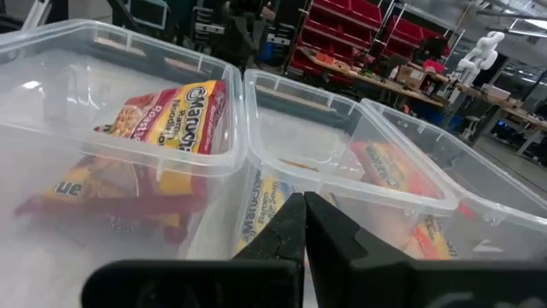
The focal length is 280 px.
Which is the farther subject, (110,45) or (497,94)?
(497,94)

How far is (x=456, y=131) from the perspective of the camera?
11.436 feet

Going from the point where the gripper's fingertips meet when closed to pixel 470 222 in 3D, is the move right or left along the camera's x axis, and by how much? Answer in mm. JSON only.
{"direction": "right", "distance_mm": 170}

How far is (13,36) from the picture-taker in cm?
21.2

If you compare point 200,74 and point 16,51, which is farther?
point 200,74

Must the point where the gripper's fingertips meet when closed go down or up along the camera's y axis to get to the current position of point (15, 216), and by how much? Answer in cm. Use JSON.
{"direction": "down", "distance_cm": 2.3}

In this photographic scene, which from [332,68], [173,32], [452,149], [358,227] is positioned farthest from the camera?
[332,68]

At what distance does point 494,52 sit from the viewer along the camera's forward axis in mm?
2780

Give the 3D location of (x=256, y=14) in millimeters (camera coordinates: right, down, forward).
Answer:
(-31, -243, 476)

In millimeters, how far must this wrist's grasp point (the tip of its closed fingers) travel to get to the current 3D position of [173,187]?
93

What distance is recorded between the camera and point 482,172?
1.264 feet

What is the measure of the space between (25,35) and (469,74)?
3633 mm

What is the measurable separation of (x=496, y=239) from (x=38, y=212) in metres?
0.373

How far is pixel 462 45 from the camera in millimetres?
4132

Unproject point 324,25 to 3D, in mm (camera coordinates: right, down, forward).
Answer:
(653, -1699, 3619)

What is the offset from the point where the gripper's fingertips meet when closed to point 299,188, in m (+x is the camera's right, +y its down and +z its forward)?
(0.006, 0.004, 0.075)

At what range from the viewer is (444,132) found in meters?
0.464

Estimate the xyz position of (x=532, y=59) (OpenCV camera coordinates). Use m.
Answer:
(3.901, -1.440, 4.155)

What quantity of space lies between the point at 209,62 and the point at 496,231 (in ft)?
1.166

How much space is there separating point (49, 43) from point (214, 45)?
267mm

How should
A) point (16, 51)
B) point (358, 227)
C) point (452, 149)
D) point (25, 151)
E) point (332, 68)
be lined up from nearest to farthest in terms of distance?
1. point (358, 227)
2. point (25, 151)
3. point (16, 51)
4. point (452, 149)
5. point (332, 68)

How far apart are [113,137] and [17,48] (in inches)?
5.75

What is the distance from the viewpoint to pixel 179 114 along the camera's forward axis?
25.4cm

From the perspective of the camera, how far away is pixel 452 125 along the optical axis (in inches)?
133.82

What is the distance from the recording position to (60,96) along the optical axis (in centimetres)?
28.1

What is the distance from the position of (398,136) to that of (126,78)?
1.107ft
